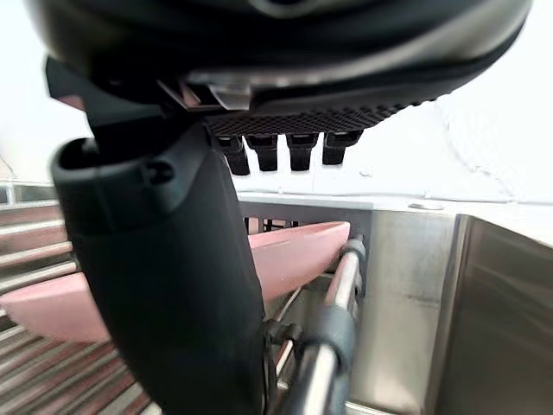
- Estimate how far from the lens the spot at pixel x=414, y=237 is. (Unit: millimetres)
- Its depth is about 213 millimetres.
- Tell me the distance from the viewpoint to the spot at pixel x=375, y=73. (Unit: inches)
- Somewhere near 2.2 inches.
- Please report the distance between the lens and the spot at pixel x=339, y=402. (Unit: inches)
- Somewhere near 2.4 inches.
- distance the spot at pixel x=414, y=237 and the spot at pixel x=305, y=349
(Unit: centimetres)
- It comes to 17.5 centimetres.
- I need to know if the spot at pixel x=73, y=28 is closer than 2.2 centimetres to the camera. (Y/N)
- N.
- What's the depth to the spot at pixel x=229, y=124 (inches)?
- 3.0 inches from the camera.
